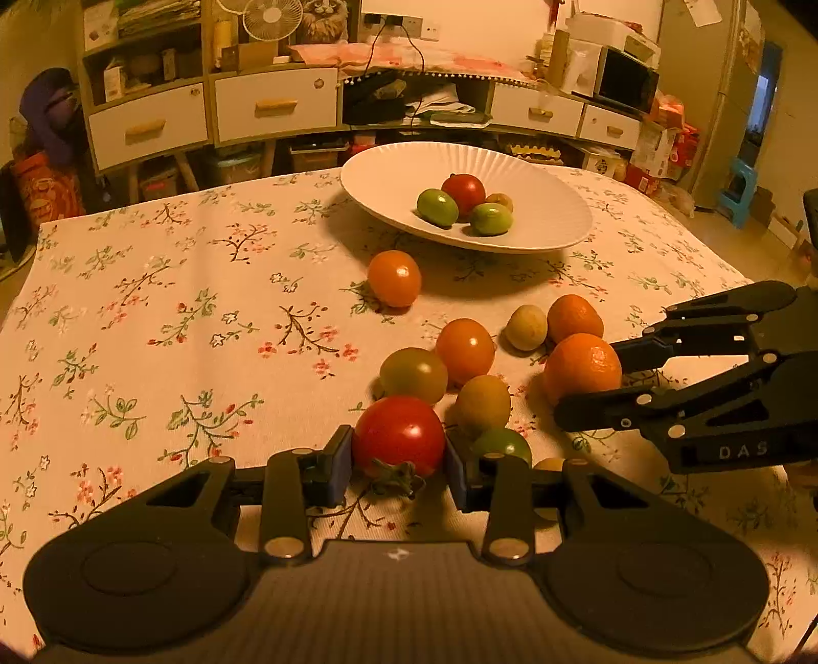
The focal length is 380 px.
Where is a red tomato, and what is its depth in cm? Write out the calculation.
Position in the image: (399, 429)
Edge pixels: (353, 436), (444, 436)
Size in the image = 444 - 353 = 91 px
Actual size ≈ 3.4 cm
Depth = focal length · actual size / size in the image = 380 · 3.4 / 91 = 14.2 cm
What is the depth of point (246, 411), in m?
0.171
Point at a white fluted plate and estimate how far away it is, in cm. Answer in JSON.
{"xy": [384, 178], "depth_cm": 31.1}
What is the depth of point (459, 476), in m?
0.109
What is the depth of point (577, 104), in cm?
119.1
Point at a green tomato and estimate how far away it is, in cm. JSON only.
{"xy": [435, 206], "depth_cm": 28.3}
